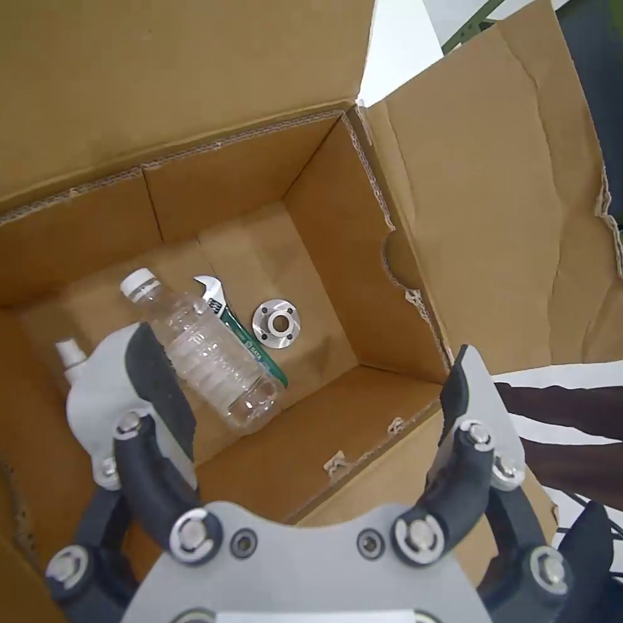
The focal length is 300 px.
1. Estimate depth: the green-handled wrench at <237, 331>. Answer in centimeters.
31.1 centimeters.
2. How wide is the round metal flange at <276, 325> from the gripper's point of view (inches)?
2.1 inches.
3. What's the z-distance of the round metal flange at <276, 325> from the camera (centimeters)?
32.7 centimeters.
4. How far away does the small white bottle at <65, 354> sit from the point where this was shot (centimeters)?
24.3 centimeters.
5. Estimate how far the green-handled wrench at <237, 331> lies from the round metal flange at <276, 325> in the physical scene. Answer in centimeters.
4.3 centimeters.
